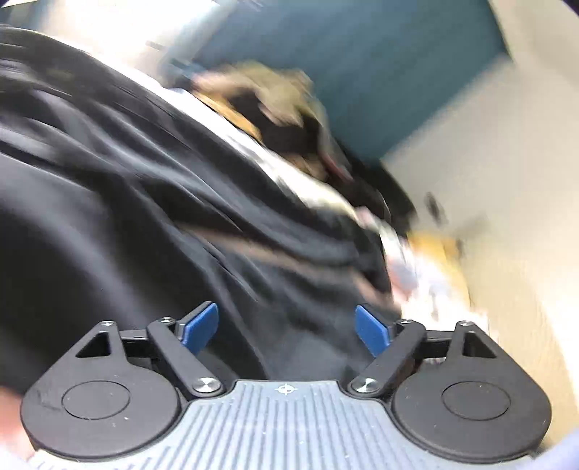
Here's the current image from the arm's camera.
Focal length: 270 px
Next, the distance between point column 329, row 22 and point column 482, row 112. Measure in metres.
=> 1.301 metres
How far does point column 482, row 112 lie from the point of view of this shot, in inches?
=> 57.3 inches
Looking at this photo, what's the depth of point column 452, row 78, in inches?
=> 56.4 inches
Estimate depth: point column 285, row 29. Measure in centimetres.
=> 113.8 centimetres
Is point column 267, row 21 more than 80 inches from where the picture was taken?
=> no
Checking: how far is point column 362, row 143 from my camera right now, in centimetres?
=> 183.4 centimetres
